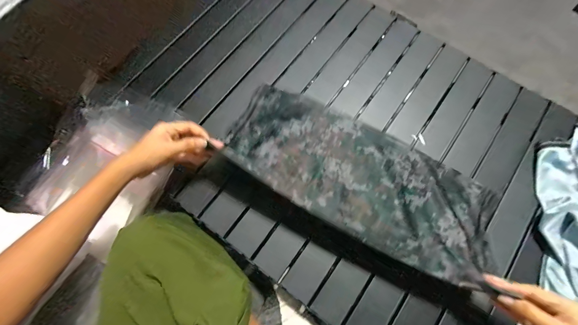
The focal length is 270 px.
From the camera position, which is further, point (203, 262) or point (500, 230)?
point (500, 230)

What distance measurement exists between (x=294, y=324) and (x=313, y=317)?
0.034 m

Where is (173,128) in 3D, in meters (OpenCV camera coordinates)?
(-0.174, -0.051, 0.406)

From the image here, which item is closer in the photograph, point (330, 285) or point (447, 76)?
point (330, 285)

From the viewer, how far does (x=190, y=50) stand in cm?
56.6

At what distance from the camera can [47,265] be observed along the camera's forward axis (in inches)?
11.93

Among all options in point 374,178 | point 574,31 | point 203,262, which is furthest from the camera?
point 574,31

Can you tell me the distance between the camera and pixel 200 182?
488 mm

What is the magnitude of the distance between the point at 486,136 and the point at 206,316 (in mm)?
575

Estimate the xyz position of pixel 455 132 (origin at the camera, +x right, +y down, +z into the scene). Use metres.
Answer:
(0.320, -0.057, 0.518)

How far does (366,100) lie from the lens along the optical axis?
0.542 metres

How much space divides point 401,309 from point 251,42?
571 millimetres

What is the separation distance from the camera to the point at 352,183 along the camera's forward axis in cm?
44.8

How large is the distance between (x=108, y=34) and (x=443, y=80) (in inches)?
25.57

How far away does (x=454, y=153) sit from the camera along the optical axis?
1.653 ft

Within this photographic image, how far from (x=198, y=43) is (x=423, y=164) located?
19.90 inches

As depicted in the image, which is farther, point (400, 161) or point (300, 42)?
point (300, 42)

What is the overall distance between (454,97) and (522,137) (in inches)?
5.61

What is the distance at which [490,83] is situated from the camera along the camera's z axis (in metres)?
0.551

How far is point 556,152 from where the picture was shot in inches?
19.24

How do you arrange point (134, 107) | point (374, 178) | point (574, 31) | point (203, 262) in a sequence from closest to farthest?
point (203, 262), point (374, 178), point (134, 107), point (574, 31)

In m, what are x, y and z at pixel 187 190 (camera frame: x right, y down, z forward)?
(-0.183, 0.050, 0.486)

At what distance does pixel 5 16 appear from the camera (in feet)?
1.037
